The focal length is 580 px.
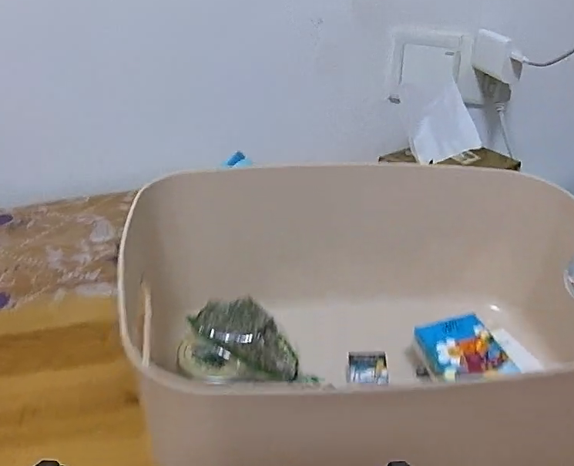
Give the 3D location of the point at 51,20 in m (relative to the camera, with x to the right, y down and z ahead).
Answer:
(-0.230, -0.225, 0.523)

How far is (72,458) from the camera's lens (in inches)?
11.94

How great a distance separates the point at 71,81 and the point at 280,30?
22.7 centimetres

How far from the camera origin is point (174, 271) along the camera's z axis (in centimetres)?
39.0

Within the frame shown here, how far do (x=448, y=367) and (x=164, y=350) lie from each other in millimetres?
179

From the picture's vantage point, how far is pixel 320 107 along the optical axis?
65.5 cm

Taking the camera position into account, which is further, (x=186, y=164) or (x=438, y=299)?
(x=186, y=164)

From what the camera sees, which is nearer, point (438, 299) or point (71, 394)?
point (71, 394)

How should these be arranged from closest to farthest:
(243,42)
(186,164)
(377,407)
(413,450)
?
(377,407) → (413,450) → (243,42) → (186,164)

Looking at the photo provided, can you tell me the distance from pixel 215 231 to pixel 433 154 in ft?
0.88

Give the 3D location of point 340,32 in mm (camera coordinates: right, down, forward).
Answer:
(63, -226, 618)

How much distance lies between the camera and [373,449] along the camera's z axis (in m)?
0.23

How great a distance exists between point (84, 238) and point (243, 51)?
0.26 m

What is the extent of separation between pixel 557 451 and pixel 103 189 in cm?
53.1

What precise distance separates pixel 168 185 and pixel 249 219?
62mm

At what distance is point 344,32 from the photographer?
618 millimetres

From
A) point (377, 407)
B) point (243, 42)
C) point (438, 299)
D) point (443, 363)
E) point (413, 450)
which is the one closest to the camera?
point (377, 407)

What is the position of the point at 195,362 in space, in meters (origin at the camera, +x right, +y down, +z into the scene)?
(-0.057, 0.081, 0.350)

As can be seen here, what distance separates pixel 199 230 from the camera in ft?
1.26

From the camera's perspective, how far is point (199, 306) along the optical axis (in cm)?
41.0

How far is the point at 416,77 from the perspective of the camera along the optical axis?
663mm

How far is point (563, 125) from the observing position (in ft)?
2.49

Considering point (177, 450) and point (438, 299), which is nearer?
point (177, 450)
